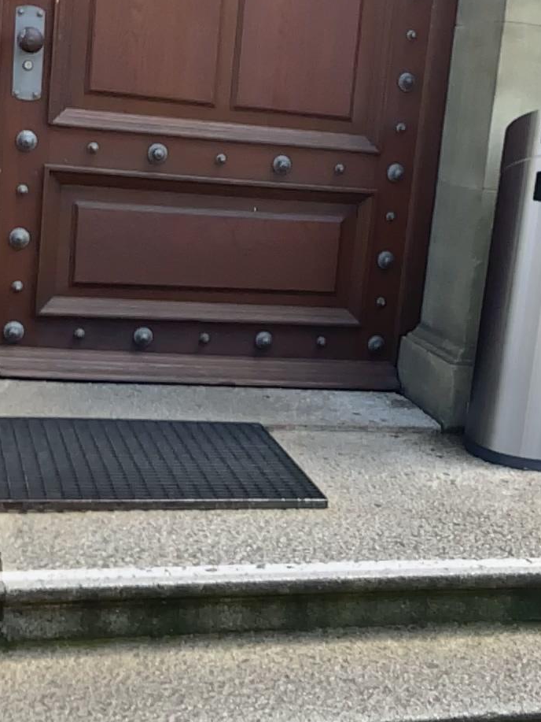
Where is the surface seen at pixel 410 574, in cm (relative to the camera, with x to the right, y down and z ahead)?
(31, 47, 280)

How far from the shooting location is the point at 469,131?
156 inches

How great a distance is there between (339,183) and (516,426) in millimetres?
1100

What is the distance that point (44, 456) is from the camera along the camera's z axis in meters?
3.23

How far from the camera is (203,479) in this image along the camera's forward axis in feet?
10.4

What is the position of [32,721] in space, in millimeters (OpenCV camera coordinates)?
(-426, 649, 2340)

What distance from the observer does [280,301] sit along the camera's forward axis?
428cm

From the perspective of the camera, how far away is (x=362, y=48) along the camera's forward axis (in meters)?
4.13

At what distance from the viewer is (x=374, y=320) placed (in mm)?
4389

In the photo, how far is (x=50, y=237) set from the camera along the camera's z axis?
4027mm

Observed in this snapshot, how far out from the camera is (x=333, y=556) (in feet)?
9.20

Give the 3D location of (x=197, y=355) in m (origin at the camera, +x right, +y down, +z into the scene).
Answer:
(-0.24, -0.02, 4.18)

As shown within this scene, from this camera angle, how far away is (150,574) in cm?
269
